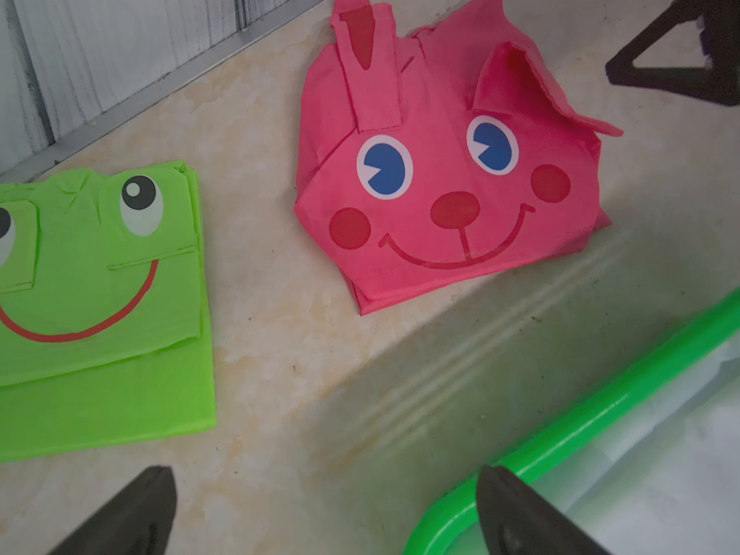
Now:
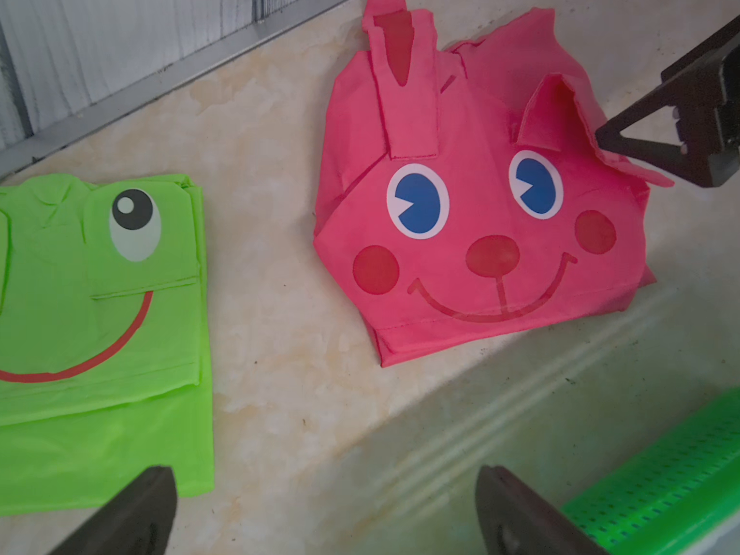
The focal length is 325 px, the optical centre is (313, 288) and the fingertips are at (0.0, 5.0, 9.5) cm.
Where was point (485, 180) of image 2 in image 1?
[444, 144]
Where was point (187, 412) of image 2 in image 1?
[191, 362]
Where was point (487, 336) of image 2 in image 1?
[454, 281]
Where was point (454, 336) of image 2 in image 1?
[423, 282]
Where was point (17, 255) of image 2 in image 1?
[45, 237]
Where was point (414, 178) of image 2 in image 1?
[381, 147]
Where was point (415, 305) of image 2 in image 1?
[387, 257]
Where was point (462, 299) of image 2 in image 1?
[429, 249]
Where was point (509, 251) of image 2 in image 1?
[470, 205]
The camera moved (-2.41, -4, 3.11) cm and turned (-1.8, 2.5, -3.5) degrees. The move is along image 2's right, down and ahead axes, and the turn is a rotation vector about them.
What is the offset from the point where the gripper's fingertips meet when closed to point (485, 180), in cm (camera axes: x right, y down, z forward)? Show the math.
Same point in image 1: (444, 144)
Lens distortion: small
With the camera's turn undone = (444, 144) rotated by (1.8, -2.5, 3.5) degrees = (438, 142)
Parallax in x = 438 - 485 = -47 px
Pixels from centre = 438 - 313 = 125 px
Depth = (focal length * move right - pixels from centre * move ahead) / parallax = (325 * (-2.41) - 125 * 3.11) / (-47) = (-783.25 - 388.75) / (-47) = -1172 / (-47) = 24.9 cm
Right of the camera ~ 13.1 cm
Down from the camera ~ -7.8 cm
Offset = (right, down, depth) - fingertips = (13.1, -7.8, 24.9) - (0.0, 5.0, 9.5) = (13.1, -12.8, 15.4) cm
Between the fingers? no
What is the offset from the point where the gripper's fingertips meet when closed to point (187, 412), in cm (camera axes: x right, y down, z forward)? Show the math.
Same point in image 1: (191, 362)
Lens distortion: small
With the camera's turn undone = (191, 362) rotated by (1.8, -2.5, 3.5) degrees = (171, 344)
Parallax in y = 344 - 412 = -68 px
Pixels from centre = 344 - 288 = 56 px
Depth = (focal length * move down - pixels from centre * move ahead) / parallax = (325 * (-4) - 56 * 3.11) / (-68) = (-1300 - 174.16) / (-68) = -1474.16 / (-68) = 21.7 cm
Right of the camera ~ -8.4 cm
Down from the camera ~ 7.8 cm
Offset = (right, down, depth) - fingertips = (-8.4, 7.8, 21.7) - (0.0, 5.0, 9.5) = (-8.4, 2.8, 12.2) cm
Between the fingers? no
